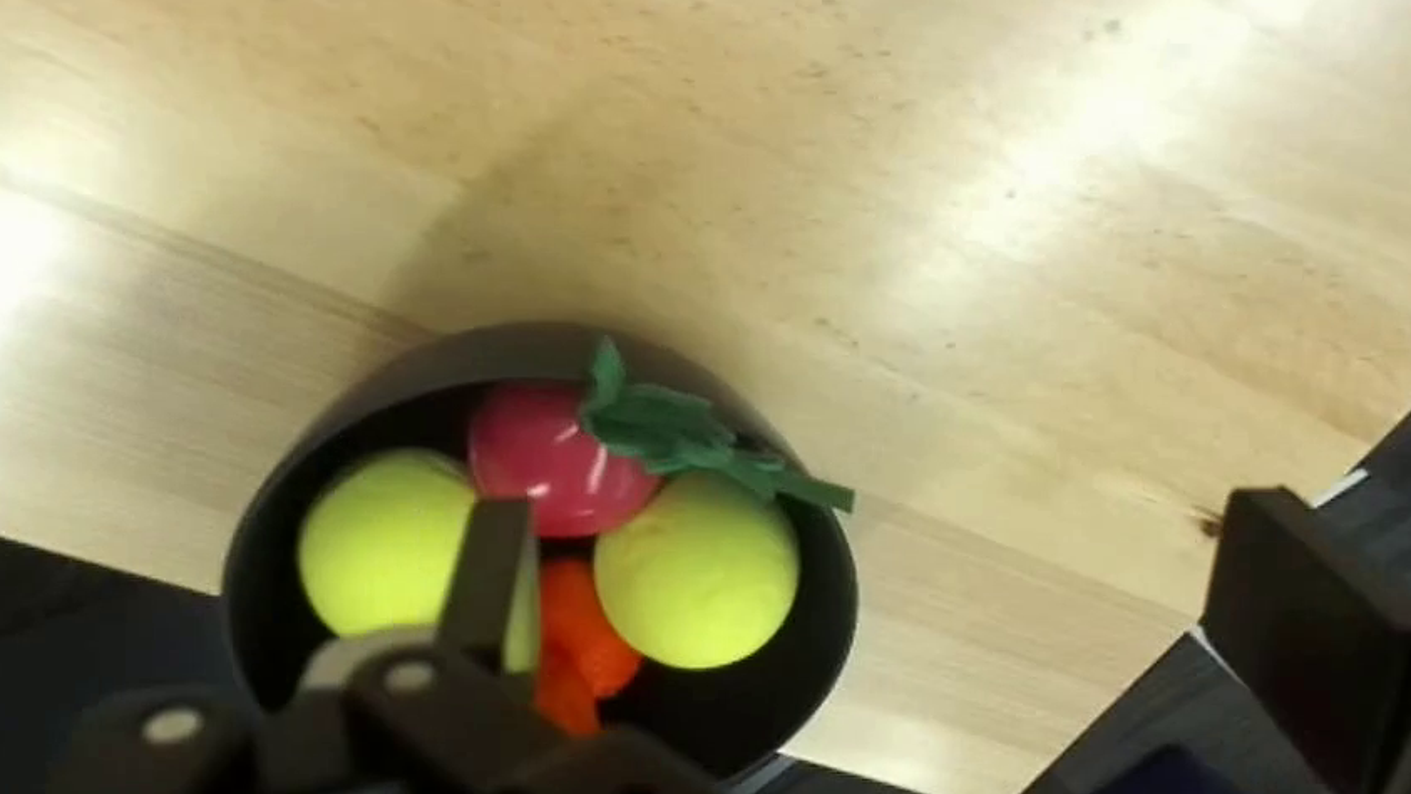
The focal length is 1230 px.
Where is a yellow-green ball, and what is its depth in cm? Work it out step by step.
Location: (697, 578)
Edge pixels: (623, 637), (783, 510)
Apparent size = sqrt((783 - 623)^2 + (637 - 510)^2) = 204 px
Actual size ≈ 6.3 cm
Depth = focal length * actual size / apparent size = 1230 * 6.3 / 204 = 38.0 cm
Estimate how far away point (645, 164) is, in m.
0.331
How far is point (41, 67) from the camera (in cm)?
30.6
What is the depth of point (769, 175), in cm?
33.4
